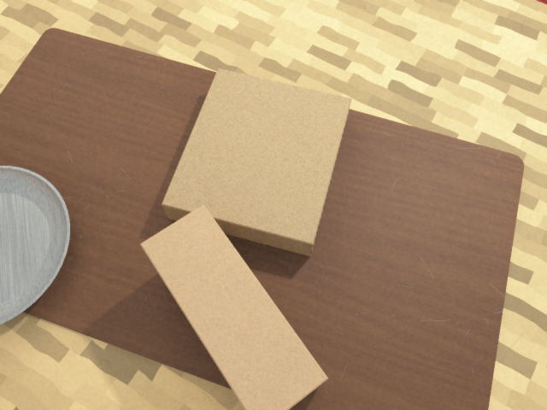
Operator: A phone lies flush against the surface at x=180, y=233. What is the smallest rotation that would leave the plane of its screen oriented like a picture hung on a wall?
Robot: 90 deg
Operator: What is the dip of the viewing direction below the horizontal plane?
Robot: 66 deg
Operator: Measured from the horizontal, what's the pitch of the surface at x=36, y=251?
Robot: 0 deg
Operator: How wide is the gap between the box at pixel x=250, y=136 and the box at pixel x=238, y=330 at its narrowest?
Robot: 4 millimetres
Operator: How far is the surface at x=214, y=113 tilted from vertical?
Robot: 90 deg
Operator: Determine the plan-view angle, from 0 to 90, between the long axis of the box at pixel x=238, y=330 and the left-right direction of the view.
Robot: 55 deg
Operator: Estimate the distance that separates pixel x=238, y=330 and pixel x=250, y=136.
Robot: 164 millimetres
